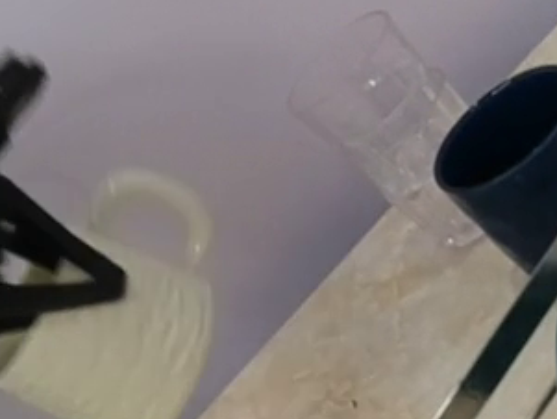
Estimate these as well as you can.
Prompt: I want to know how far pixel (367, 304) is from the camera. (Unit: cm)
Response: 63.2

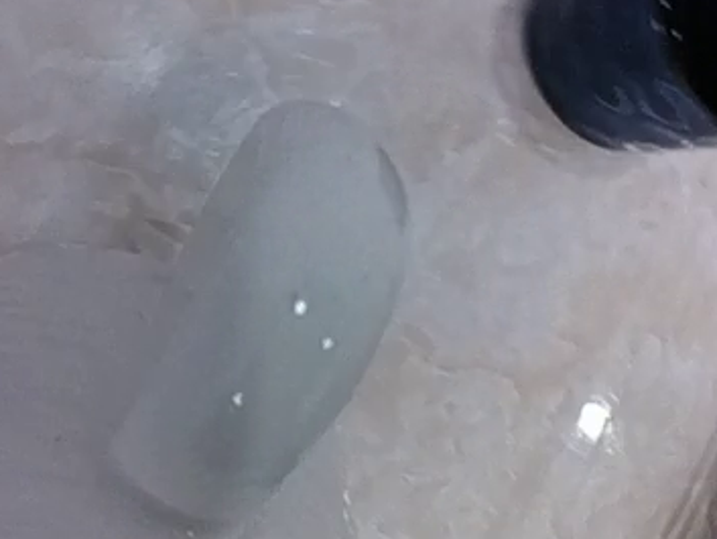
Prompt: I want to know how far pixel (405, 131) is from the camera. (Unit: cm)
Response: 25.8

